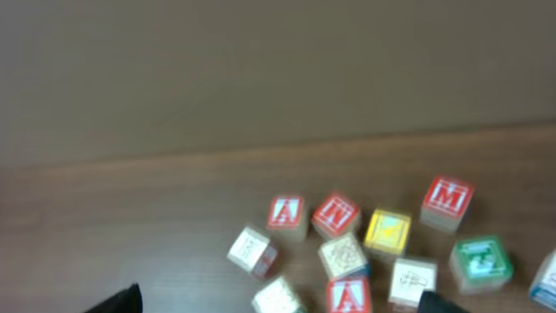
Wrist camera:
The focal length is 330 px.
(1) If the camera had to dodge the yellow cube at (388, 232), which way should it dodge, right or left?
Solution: left
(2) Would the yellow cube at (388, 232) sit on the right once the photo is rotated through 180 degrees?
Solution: no
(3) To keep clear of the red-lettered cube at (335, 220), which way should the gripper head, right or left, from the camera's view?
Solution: left
